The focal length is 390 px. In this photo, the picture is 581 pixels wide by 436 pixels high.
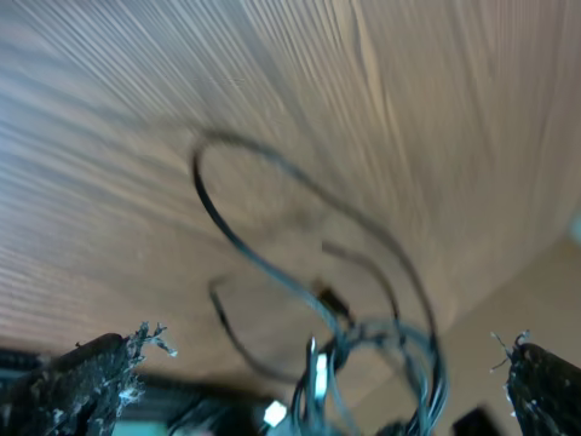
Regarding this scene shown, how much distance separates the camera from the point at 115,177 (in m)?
0.270

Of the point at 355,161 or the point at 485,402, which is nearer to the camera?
the point at 355,161

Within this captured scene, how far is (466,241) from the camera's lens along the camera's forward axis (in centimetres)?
65.0

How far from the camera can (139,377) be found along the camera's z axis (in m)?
0.435

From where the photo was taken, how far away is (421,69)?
0.336 m

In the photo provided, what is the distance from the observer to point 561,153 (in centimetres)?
60.2

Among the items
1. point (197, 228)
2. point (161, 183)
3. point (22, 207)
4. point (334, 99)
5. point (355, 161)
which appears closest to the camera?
point (22, 207)

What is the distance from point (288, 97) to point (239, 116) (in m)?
0.040

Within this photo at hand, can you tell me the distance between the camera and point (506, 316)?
952 mm

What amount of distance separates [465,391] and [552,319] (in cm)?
27.8

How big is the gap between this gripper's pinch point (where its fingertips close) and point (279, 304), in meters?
0.394

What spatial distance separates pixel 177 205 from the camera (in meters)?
0.309

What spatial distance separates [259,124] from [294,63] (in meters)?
0.050

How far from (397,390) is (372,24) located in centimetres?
95.3

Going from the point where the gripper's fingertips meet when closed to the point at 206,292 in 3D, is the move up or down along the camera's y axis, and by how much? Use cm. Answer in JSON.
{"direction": "down", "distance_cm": 4.0}

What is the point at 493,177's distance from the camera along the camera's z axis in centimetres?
54.0

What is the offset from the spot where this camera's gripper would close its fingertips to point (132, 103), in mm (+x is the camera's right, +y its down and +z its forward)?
(-101, -102, 148)

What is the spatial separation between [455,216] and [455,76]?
25.5 cm

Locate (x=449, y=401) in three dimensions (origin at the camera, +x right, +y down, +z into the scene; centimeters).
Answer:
(39.1, 45.1, 93.1)

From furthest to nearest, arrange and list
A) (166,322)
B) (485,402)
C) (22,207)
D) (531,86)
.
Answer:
1. (485,402)
2. (531,86)
3. (166,322)
4. (22,207)

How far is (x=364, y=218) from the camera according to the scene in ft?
1.466

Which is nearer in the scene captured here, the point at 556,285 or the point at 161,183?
the point at 161,183

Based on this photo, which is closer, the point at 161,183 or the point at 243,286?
the point at 161,183

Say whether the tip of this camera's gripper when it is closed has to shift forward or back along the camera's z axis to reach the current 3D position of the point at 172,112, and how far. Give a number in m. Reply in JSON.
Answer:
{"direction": "forward", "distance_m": 0.163}

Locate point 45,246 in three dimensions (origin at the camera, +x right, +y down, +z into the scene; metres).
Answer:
(-0.166, 0.019, 0.280)

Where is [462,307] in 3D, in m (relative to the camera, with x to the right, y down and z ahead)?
(0.414, 0.213, 0.909)

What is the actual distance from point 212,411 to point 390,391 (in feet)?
2.061
